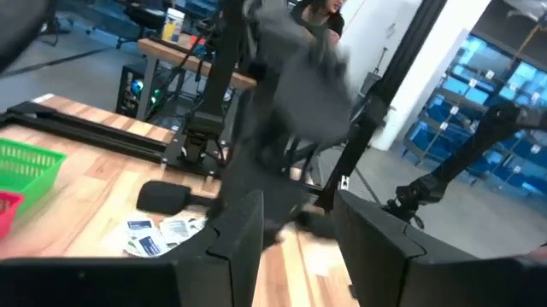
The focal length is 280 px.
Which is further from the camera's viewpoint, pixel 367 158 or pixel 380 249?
pixel 367 158

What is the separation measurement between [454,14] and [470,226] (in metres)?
2.71

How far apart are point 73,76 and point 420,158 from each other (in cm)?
465.1

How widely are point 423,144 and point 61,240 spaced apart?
4.69m

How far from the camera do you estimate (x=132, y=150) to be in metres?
0.62

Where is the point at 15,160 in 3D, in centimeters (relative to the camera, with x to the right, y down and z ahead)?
(-42.4, 0.8, 44.8)

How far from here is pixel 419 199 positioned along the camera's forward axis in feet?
2.43

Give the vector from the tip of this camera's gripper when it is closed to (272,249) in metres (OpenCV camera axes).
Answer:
(-0.016, 0.159, 0.417)

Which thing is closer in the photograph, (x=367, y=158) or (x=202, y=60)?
(x=202, y=60)

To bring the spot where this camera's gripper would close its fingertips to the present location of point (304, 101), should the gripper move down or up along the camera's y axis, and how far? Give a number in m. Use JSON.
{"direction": "up", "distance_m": 0.058}

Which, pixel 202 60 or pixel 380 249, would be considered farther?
pixel 202 60

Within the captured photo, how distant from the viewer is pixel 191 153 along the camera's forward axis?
63.8 cm

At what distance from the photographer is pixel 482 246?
9.433ft

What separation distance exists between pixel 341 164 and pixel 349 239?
0.61 metres

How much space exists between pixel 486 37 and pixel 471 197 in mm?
2419

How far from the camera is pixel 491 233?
3.26m

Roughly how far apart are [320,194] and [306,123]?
1.863ft

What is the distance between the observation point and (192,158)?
25.32 inches

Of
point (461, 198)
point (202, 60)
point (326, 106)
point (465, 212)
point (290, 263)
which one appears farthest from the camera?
point (461, 198)

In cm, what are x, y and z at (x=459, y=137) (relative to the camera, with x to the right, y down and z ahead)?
(277.4, -27.7, 413.4)

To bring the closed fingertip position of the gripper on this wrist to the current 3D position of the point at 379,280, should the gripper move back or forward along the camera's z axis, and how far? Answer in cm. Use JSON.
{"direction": "back", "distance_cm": 3.9}

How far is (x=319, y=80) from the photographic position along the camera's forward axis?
204 mm

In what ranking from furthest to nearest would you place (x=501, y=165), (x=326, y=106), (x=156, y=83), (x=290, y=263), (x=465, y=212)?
(x=501, y=165) → (x=465, y=212) → (x=156, y=83) → (x=290, y=263) → (x=326, y=106)

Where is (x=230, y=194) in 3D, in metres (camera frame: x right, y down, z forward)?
(-0.040, 0.034, 0.244)

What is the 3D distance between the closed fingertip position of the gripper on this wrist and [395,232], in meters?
0.04

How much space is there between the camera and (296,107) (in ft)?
0.64

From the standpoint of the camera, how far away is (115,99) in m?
2.72
